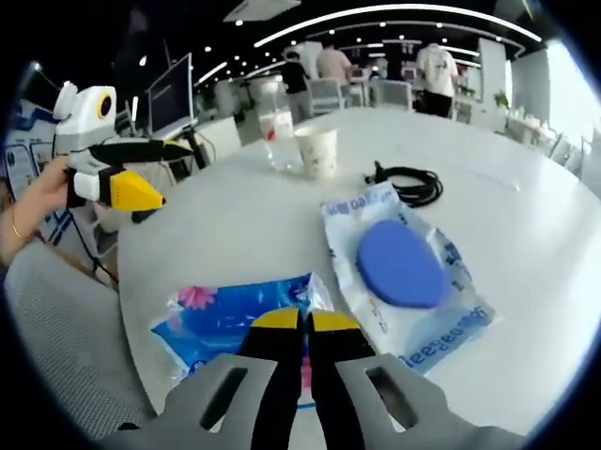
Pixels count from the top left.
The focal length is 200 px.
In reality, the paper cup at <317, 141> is 0.06m wide.
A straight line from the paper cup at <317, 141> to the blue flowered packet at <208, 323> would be 0.27m long.
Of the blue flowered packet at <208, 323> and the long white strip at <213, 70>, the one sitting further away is the long white strip.
